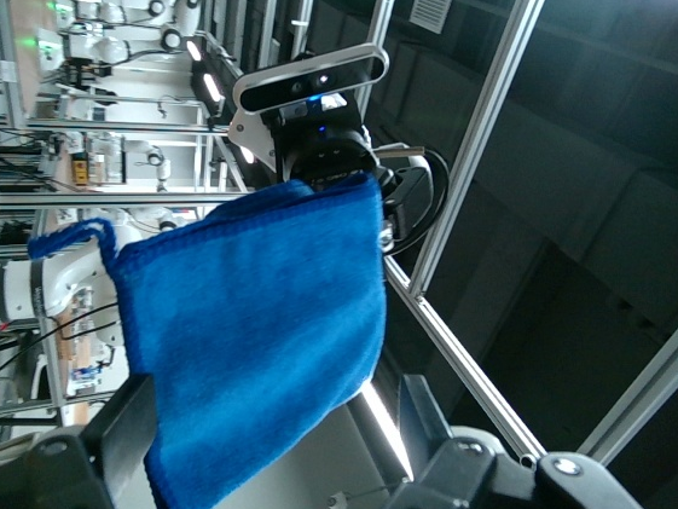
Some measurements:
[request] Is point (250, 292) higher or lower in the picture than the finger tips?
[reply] Point (250, 292) is higher in the picture.
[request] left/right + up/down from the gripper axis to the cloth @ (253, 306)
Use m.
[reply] It's 0.014 m left and 0.024 m up in the gripper's frame.
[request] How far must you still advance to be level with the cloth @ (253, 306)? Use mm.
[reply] About 49 mm along the axis.
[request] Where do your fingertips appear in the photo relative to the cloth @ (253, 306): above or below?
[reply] In the photo, the fingertips are below the cloth @ (253, 306).
